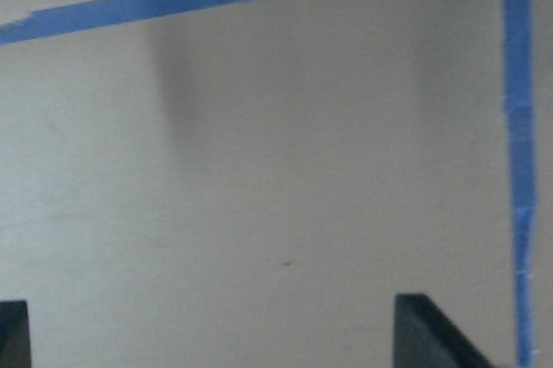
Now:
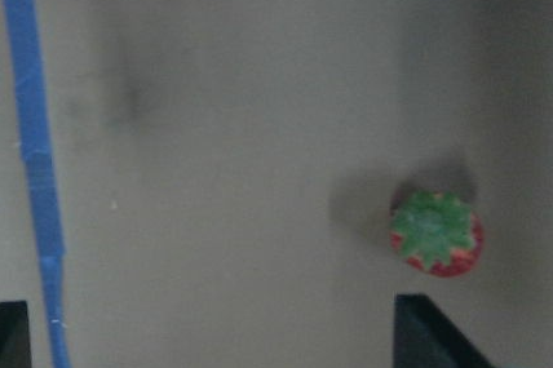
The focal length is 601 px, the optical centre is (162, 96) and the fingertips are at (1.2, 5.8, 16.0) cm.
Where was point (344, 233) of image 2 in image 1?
out of view
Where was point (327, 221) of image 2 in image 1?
out of view
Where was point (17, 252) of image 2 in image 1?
[492, 203]
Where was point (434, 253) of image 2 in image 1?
out of view
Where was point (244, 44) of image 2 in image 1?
out of view
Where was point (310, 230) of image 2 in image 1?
out of view
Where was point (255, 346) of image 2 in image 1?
out of view
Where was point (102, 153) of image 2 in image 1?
out of view
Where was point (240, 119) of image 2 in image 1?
out of view
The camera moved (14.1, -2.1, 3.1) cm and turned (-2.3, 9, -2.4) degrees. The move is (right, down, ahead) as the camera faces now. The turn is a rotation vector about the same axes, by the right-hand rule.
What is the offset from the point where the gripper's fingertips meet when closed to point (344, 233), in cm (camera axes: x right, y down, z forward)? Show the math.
Same point in image 1: out of view, so can't triangulate
Depth by eye ≈ 23.9 cm
Right of the camera = (x - centre x) * depth / focal length = (344 - 162) * 23.9 / 601 = 7.2 cm
Down from the camera = (y - centre y) * depth / focal length = (233 - 96) * 23.9 / 601 = 5.4 cm
From the fingertips = (right, down, depth) - fingertips = (7.2, 5.4, 23.9) - (1.2, 5.8, 16.0) = (6.0, -0.4, 7.9) cm
Between the fingers? no
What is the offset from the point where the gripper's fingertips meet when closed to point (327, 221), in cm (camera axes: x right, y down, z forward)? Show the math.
Same point in image 1: out of view, so can't triangulate
Depth by eye ≈ 23.6 cm
Right of the camera = (x - centre x) * depth / focal length = (327 - 162) * 23.6 / 601 = 6.5 cm
Down from the camera = (y - centre y) * depth / focal length = (221 - 96) * 23.6 / 601 = 4.9 cm
From the fingertips = (right, down, depth) - fingertips = (6.5, 4.9, 23.6) - (1.2, 5.8, 16.0) = (5.3, -0.9, 7.6) cm
Between the fingers? no
